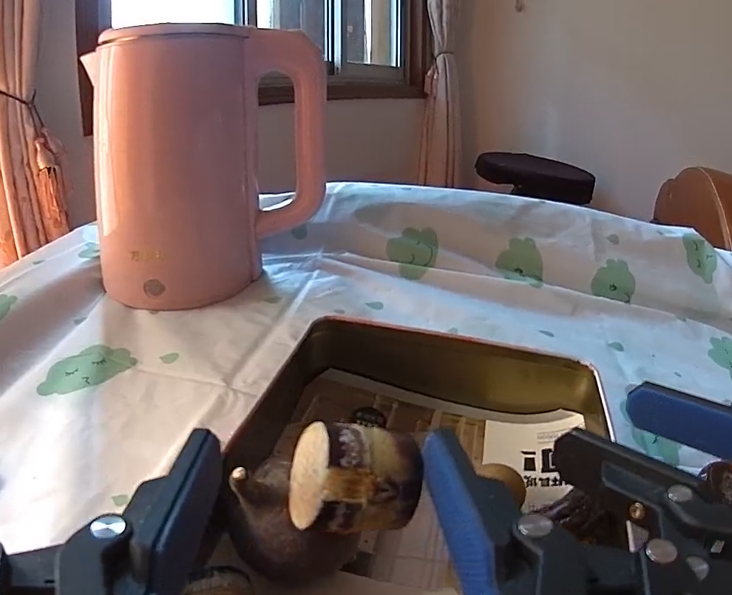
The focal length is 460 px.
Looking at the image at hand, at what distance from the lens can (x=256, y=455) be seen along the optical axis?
178 mm

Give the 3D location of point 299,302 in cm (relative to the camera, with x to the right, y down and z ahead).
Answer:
(-5.0, 0.4, 33.9)

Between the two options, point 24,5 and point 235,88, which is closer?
point 235,88

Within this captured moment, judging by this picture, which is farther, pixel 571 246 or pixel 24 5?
pixel 24 5

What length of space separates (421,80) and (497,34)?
1.886 ft

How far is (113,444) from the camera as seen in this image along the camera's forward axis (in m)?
0.195

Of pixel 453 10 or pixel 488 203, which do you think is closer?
pixel 488 203

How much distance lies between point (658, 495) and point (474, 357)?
5.36 inches

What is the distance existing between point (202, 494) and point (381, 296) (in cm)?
26.7

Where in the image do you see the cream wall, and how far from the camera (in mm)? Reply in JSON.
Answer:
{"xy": [666, 63], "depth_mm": 1756}

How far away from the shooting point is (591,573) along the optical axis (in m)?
0.062

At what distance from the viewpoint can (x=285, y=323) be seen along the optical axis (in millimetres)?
311

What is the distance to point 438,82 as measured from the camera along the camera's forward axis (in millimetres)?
2125

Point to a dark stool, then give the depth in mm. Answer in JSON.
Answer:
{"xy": [534, 177], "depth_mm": 1906}

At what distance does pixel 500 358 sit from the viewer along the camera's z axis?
22.0 centimetres

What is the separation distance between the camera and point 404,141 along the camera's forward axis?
2.154 metres

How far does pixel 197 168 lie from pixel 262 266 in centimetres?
12.4

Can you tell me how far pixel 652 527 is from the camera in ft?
0.284

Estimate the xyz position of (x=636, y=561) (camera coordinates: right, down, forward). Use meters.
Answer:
(0.052, 0.047, 0.062)
